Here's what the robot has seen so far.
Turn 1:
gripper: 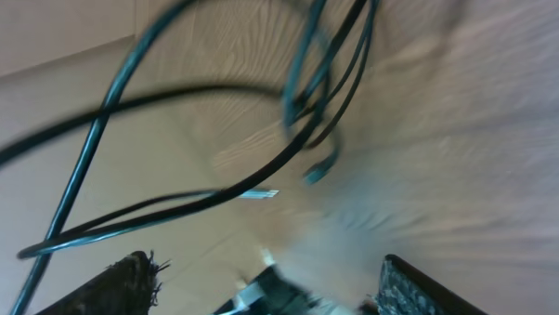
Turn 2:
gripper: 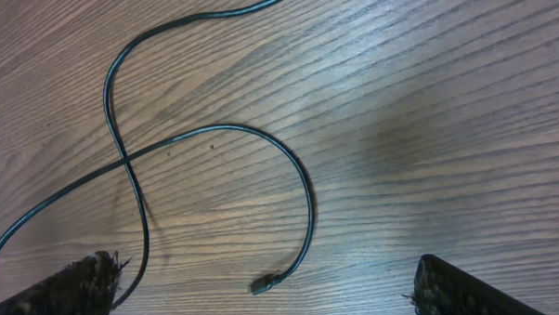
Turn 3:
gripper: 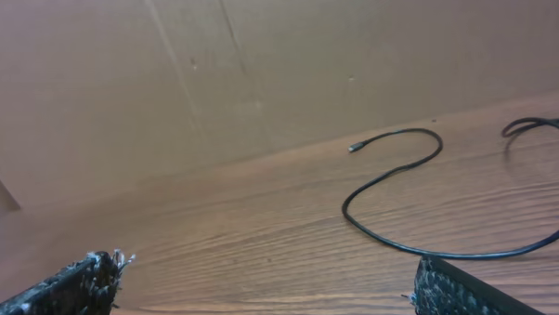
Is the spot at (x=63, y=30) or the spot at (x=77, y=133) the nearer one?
spot at (x=63, y=30)
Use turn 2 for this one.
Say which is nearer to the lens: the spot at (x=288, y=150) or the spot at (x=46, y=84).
spot at (x=288, y=150)
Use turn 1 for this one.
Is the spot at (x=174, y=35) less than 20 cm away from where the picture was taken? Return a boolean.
false
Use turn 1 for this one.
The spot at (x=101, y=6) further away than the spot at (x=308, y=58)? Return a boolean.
true
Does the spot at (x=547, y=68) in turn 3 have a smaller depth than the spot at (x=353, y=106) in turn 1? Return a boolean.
false
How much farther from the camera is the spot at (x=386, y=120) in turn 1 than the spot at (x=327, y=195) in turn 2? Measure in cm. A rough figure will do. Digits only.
4
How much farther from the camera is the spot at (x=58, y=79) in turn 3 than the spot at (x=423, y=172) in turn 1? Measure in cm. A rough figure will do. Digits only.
38
